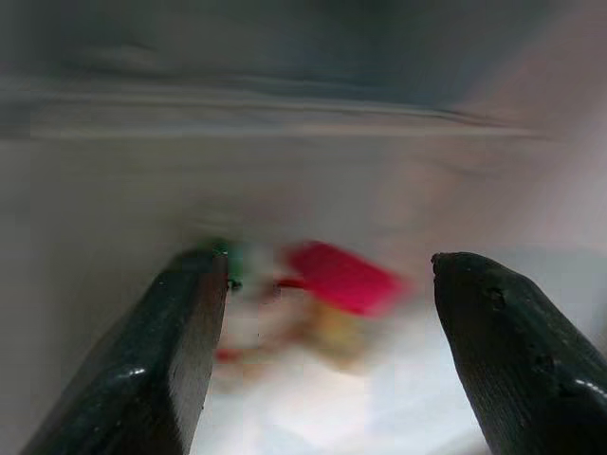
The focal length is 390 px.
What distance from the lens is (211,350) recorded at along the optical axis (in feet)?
0.273

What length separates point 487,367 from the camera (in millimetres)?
73

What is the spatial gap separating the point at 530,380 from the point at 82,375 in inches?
2.75

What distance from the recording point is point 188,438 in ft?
0.232

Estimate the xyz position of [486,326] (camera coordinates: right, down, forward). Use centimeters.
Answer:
(3.5, 2.0, 7.3)

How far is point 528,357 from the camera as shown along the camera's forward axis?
0.203 ft

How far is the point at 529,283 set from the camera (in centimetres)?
7.2

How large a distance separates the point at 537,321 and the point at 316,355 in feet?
0.800

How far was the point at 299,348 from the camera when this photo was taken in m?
0.288

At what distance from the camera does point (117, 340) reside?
61mm

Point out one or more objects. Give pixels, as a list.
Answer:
- red packet (341, 277)

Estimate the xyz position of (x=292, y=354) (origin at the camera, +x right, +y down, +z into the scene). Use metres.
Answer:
(-0.008, 0.099, 0.287)

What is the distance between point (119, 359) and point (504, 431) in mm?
65

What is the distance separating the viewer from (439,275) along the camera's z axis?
93 millimetres

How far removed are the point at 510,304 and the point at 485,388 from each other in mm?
18
